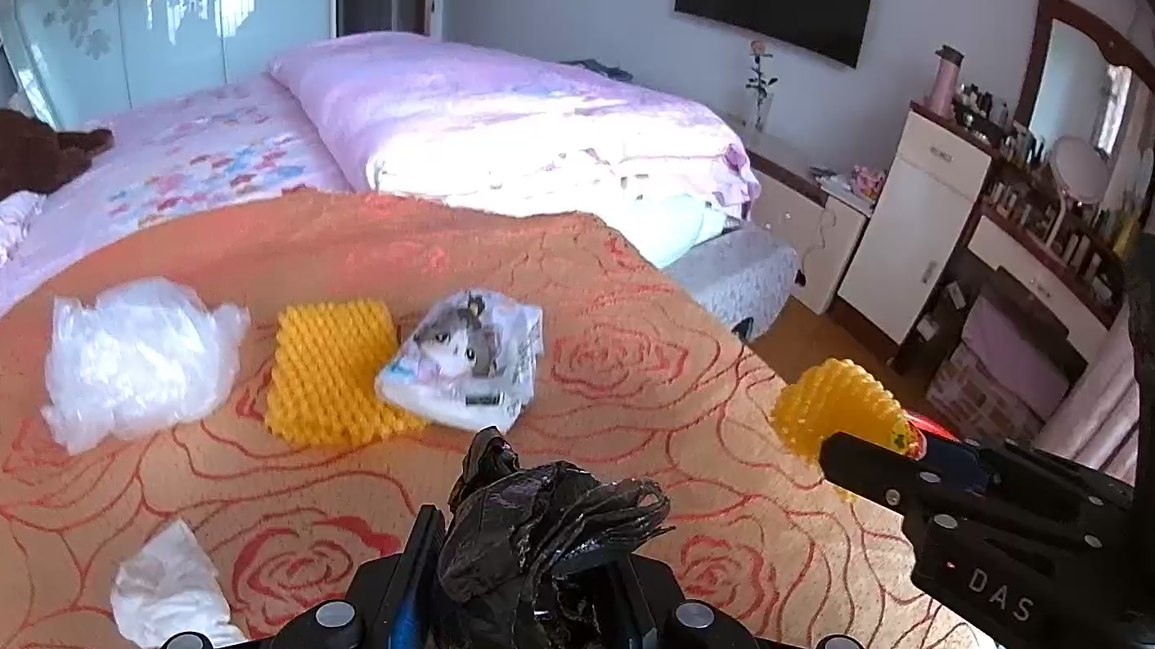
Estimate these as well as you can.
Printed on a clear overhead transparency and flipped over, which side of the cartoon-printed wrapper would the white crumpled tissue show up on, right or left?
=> right
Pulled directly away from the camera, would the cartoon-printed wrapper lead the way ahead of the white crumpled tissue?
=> yes
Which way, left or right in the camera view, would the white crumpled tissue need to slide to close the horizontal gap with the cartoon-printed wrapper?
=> right
